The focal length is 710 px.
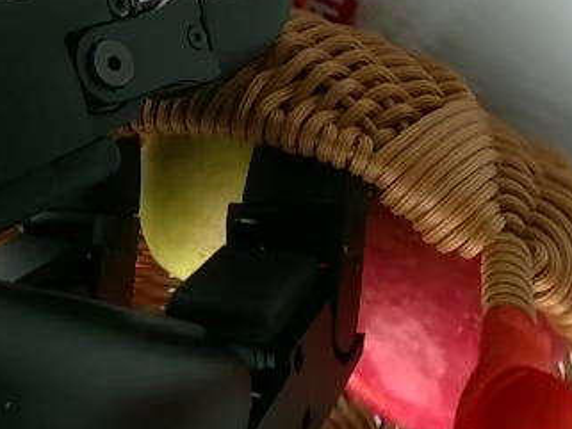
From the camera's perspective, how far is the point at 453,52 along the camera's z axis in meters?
0.206

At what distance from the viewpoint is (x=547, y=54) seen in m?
0.197

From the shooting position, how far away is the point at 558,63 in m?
0.198

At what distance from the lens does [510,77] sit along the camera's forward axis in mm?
207

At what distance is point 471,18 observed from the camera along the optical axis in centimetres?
19.6
